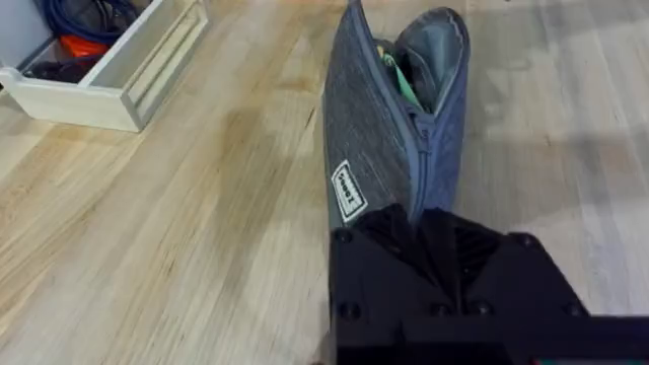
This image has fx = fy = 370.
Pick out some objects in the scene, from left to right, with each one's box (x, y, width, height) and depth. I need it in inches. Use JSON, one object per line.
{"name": "white wooden box", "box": [0, 0, 209, 132], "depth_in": 12.1}
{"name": "orange object", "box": [60, 34, 49, 24], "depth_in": 13.5}

